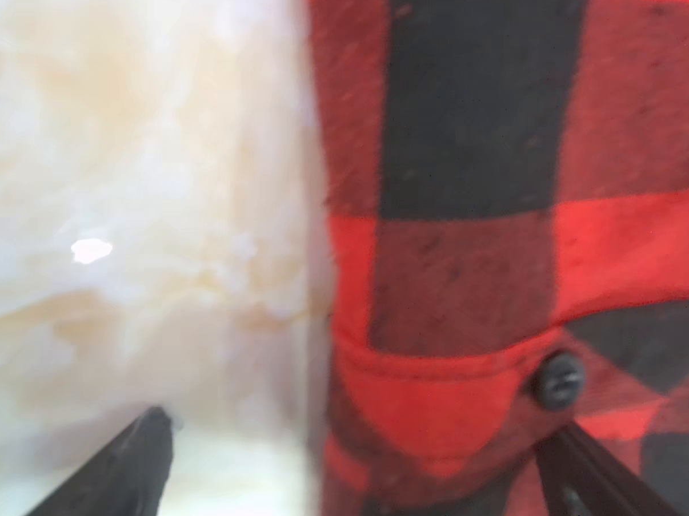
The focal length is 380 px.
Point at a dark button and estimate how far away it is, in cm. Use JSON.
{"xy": [556, 381], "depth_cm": 8.4}
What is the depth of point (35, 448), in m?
0.089
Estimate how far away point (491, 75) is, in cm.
6.9
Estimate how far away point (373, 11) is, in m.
0.067
